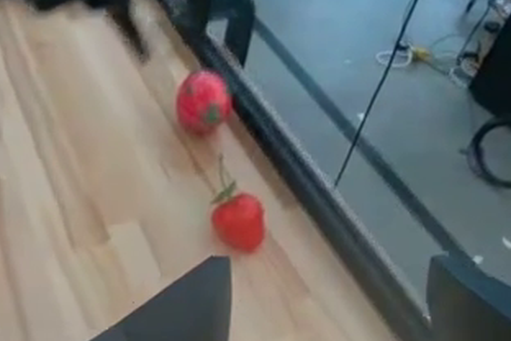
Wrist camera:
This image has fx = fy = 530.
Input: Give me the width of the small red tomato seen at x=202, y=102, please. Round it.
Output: 0.05 m
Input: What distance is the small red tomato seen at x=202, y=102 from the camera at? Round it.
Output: 0.45 m
